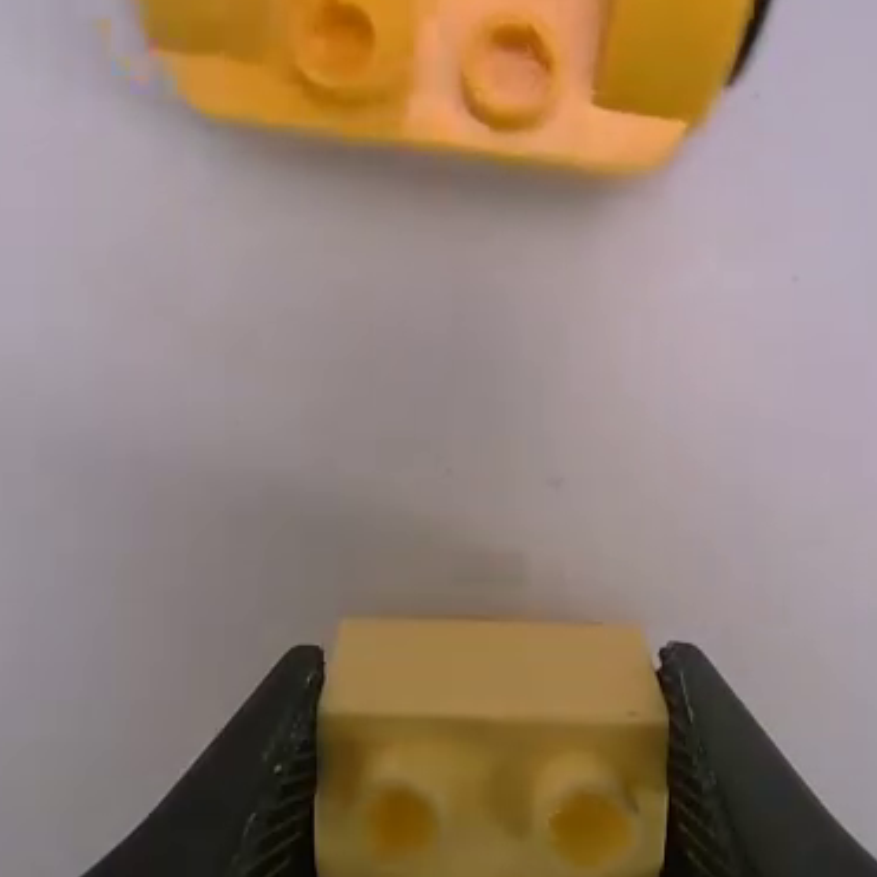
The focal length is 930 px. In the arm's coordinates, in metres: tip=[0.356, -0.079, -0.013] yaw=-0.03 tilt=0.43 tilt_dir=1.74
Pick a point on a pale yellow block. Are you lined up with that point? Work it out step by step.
Pale yellow block: pixel (490, 738)
Where the gripper would land: (476, 703)
Error right in the image ≈ 0.002 m
Error up in the image ≈ 0.001 m
Image right, in the arm's axes = (cos(yaw), sin(yaw)) = (cos(-0.03), sin(-0.03)) = (1.000, -0.030)
Image up, in the arm's axes = (-sin(yaw), cos(yaw)) = (0.030, 1.000)
Move = error right × image right + error up × image up = 0.002 × (1.000, -0.030) + 0.001 × (0.030, 1.000) = (0.002, 0.001) m
Target = tip + move = (0.356, -0.079) + (0.002, 0.001) = (0.358, -0.078) m
Distance to move = √(0.002² + 0.001²) = 0.002 m
Lined up (within 0.02 m)? 0.002 < 0.02, so yes
